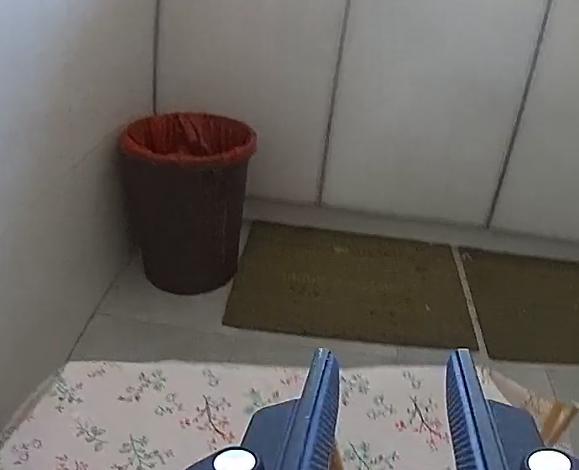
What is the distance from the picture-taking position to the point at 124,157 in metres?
0.904

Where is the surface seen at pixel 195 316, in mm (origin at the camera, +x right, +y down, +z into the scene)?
(-183, 153, 970)

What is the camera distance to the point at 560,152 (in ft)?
3.398

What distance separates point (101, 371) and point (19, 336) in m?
0.285

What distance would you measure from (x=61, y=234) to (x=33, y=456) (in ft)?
1.523

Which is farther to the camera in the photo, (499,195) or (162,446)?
(499,195)

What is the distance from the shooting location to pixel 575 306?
105.0 cm

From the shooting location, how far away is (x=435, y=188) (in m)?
1.134

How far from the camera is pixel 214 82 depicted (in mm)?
1069

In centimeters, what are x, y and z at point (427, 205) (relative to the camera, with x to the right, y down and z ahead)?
(31.5, -6.9, 115.9)

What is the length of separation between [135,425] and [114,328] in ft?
1.684

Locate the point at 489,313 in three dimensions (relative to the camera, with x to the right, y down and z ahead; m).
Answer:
(0.417, 0.167, 1.024)

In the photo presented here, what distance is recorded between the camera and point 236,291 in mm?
1042

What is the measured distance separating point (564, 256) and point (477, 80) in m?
0.535

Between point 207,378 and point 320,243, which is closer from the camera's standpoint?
point 207,378

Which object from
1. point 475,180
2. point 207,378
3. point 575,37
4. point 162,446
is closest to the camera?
point 162,446

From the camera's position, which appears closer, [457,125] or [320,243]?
[457,125]

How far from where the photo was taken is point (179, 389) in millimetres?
484

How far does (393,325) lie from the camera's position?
3.224ft

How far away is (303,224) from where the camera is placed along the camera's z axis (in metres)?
1.237

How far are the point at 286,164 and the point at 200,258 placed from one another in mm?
308

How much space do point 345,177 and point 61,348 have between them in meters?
0.697

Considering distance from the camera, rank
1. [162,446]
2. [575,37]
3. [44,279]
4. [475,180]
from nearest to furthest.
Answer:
1. [162,446]
2. [44,279]
3. [575,37]
4. [475,180]
